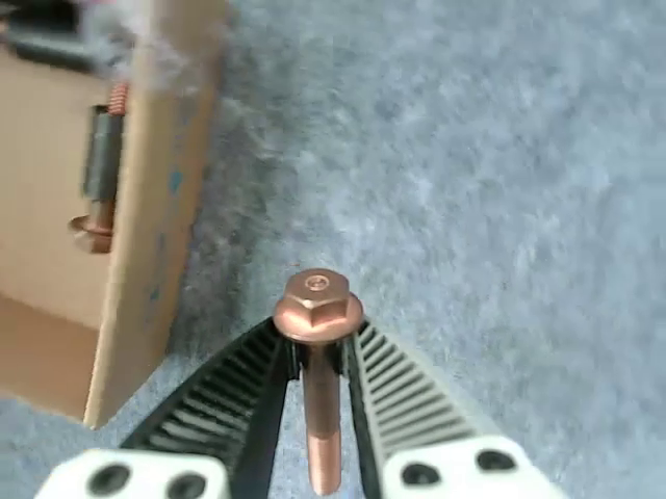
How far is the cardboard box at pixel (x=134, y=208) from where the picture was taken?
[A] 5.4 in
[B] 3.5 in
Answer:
A
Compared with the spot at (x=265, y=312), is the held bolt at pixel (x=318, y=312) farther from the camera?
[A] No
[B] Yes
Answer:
A
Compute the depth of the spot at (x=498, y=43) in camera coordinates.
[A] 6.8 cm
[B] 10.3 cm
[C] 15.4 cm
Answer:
C
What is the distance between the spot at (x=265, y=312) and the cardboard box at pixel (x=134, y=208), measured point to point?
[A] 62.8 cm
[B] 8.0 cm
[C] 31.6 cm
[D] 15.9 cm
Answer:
B
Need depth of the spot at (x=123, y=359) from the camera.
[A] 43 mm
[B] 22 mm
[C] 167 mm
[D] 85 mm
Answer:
C
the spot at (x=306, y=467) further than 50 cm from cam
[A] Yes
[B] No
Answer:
B
